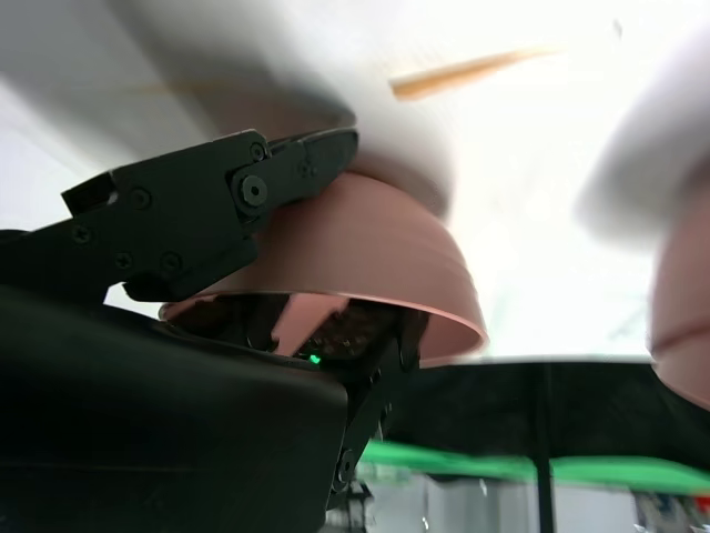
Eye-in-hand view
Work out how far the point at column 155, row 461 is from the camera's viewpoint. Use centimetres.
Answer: 6.1 cm.
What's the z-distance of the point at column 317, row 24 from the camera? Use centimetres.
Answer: 11.4 cm.
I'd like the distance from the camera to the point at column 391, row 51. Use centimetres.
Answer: 12.0 cm.
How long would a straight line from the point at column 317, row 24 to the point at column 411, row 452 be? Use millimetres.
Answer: 804 mm.
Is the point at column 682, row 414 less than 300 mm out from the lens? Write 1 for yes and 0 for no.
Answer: 0
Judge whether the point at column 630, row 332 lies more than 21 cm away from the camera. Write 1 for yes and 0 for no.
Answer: 1
